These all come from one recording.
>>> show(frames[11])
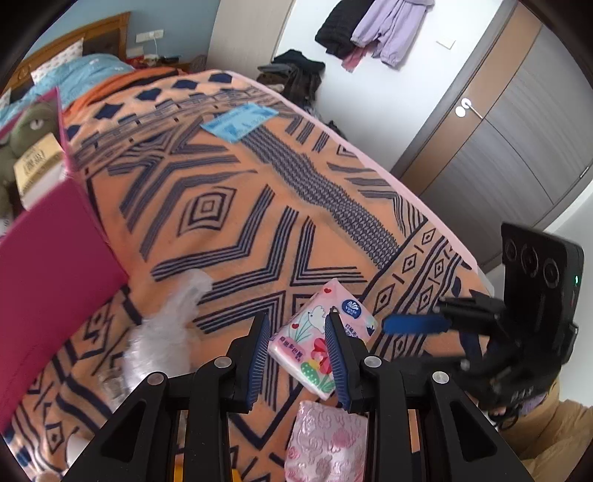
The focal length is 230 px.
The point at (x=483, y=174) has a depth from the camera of 87.9 cm.
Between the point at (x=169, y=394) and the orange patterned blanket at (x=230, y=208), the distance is 16.6 cm.
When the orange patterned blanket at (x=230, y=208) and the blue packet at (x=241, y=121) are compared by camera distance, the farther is the blue packet.
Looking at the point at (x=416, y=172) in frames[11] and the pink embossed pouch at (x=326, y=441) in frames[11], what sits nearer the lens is the pink embossed pouch at (x=326, y=441) in frames[11].
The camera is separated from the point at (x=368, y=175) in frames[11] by 30.1 cm.
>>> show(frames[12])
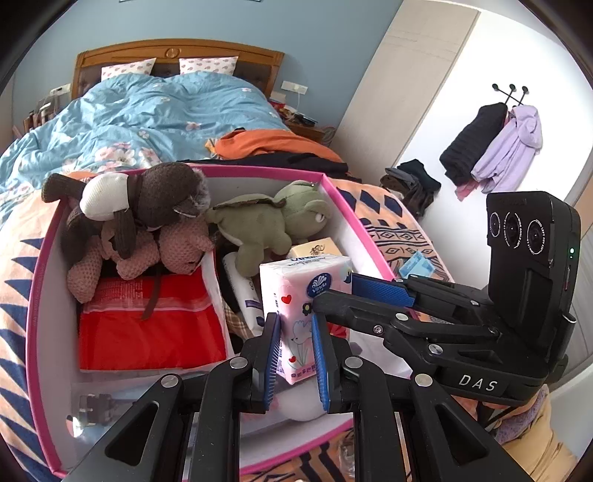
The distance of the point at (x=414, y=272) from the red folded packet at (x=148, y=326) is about 42.7 cm.
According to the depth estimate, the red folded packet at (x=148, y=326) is 16.5 cm from the camera.
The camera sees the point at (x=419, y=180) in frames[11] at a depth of 117.3 cm.
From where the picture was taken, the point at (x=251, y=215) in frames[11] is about 20.4 cm away.
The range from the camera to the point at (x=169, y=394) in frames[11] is 6.2 cm.
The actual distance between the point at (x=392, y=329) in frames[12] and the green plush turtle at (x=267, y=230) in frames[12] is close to 14.6 cm.
